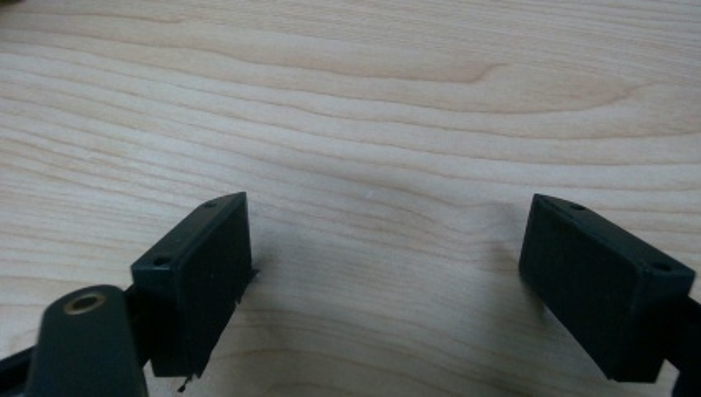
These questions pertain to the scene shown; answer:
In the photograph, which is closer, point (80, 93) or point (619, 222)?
point (619, 222)

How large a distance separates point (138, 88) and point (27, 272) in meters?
0.07

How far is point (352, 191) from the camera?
0.378ft

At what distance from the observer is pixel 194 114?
0.13 meters

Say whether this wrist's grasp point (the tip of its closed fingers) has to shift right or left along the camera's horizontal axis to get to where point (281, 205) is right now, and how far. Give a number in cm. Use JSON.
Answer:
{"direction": "left", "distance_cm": 3.0}

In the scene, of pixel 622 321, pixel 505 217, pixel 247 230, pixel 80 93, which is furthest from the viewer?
pixel 80 93

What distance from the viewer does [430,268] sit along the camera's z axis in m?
0.10

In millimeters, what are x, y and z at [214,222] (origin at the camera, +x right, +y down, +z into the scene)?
(-28, 5, 74)

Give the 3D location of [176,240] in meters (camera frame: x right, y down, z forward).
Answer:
(-0.033, 0.008, 0.068)

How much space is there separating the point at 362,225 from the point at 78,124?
0.357 ft

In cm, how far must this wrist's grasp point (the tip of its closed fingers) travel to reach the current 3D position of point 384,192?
0.9

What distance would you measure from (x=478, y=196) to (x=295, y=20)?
10.7cm

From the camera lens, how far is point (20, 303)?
10.1cm

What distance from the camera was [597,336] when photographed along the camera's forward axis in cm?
6.8

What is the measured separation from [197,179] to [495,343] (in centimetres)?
10.2

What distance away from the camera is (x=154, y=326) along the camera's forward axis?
0.207ft

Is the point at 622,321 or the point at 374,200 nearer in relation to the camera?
the point at 622,321

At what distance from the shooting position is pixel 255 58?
0.14 m

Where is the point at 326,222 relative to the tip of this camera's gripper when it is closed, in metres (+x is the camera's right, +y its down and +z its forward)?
(-0.016, 0.001, -0.002)

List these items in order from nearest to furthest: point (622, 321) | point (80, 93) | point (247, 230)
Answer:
1. point (622, 321)
2. point (247, 230)
3. point (80, 93)

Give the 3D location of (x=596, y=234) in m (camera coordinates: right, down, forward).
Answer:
(0.048, 0.007, 0.069)

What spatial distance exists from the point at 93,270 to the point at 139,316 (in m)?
0.06

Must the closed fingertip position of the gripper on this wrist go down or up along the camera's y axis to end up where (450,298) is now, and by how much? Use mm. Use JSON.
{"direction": "down", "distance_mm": 22}

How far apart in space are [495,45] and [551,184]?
65 mm

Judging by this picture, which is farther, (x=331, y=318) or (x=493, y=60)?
(x=493, y=60)

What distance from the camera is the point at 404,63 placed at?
0.14 meters

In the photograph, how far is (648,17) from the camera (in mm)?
153
